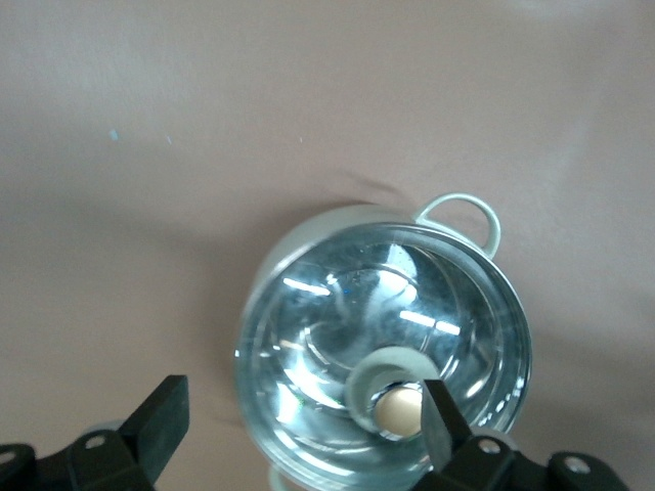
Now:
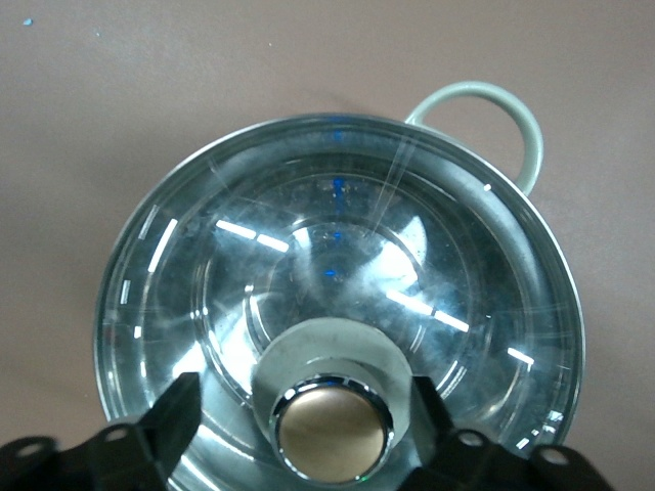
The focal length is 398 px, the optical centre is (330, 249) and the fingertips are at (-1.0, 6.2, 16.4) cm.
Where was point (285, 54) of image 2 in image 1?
[311, 145]
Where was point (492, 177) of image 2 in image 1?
[471, 251]
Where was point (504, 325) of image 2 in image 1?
[482, 327]
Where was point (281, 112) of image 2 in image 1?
[313, 187]
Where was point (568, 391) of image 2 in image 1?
[525, 367]
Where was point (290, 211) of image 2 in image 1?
[328, 266]
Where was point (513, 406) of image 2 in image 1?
[493, 382]
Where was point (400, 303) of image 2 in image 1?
[411, 320]
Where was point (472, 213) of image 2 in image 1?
[457, 266]
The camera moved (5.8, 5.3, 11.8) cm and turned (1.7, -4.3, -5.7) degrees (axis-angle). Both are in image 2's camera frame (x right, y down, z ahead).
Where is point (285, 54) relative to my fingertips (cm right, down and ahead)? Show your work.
Match in image 1: (311, 145)
Lens distortion: small
Without the rotation = (311, 145) rotated by (-1.7, 4.3, 5.7) degrees = (351, 158)
Disparity in y = 158 − 54 = 104 px
Pixels from centre = 158 − 249 = -91 px
Depth = (focal length × move down − pixels from centre × move ahead) ÷ disparity = (398 × 5.3 − (-91) × 11.8) ÷ 104 = (2109.4 − (-1073.8)) ÷ 104 = 3183.2 ÷ 104 = 30.6 cm
Right of the camera = (x − centre x) × depth ÷ focal length = (285 − 330) × 30.6 ÷ 398 = -3.5 cm
Down from the camera = (y − centre y) × depth ÷ focal length = (54 − 249) × 30.6 ÷ 398 = -15.0 cm
From the fingertips = (right, down, depth) − fingertips = (-3.5, -15.0, 30.6) − (-1.0, 6.2, 16.4) = (-2.5, -21.2, 14.2) cm
Between the fingers? no
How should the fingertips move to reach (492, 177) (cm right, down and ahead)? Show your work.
Match in image 1: (471, 251)
Lens distortion: small
Without the rotation = (471, 251) rotated by (-1.7, 4.3, 5.7) degrees = (504, 279)
Disparity in y = 279 − 177 = 102 px
Pixels from centre = 279 − 249 = 30 px
Depth = (focal length × move down − pixels from centre × move ahead) ÷ disparity = (398 × 5.3 − 30 × 11.8) ÷ 102 = (2109.4 − 354) ÷ 102 = 1755.4 ÷ 102 = 17.2 cm
Right of the camera = (x − centre x) × depth ÷ focal length = (492 − 330) × 17.2 ÷ 398 = 7.0 cm
Down from the camera = (y − centre y) × depth ÷ focal length = (177 − 249) × 17.2 ÷ 398 = -3.1 cm
From the fingertips = (right, down, depth) − fingertips = (7.0, -3.1, 17.2) − (-1.0, 6.2, 16.4) = (8.0, -9.3, 0.8) cm
Between the fingers? no
